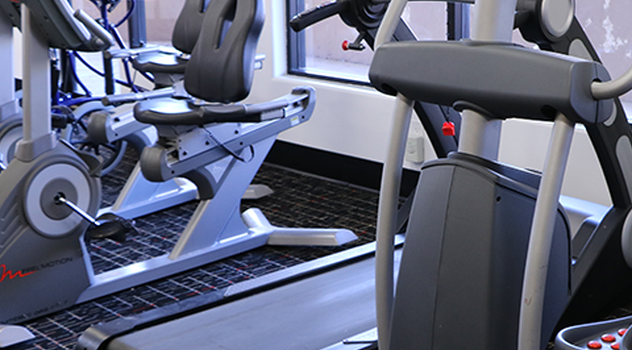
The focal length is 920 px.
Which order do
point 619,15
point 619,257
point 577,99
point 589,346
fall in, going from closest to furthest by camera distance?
point 577,99 → point 589,346 → point 619,257 → point 619,15

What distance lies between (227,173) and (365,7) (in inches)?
43.8

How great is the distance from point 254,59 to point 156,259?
3.06ft

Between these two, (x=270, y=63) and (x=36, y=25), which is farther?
(x=270, y=63)

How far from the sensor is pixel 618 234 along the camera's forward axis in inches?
123

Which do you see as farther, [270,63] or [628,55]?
[270,63]

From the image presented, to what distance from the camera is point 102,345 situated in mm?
2921

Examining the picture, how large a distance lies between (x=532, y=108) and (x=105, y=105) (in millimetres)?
3490

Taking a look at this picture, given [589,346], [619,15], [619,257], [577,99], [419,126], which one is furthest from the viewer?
[419,126]

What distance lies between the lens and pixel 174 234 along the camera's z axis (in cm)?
445

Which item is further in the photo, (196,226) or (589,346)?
(196,226)

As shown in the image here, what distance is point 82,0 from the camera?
699cm

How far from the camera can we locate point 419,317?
1770 millimetres

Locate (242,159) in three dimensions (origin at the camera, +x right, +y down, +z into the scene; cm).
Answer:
(-31, -7, 400)

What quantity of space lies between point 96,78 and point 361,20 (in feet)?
14.1

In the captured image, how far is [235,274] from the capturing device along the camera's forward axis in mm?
3905

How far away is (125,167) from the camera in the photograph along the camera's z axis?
567cm

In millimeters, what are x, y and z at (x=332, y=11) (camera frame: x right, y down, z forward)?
(55, -549, 3072)

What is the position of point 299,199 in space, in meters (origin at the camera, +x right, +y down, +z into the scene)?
(-0.08, 0.13, 4.89)

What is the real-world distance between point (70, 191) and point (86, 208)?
0.09 meters

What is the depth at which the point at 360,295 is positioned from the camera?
128 inches

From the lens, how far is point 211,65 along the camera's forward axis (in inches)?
151

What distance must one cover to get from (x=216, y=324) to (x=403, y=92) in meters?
1.51
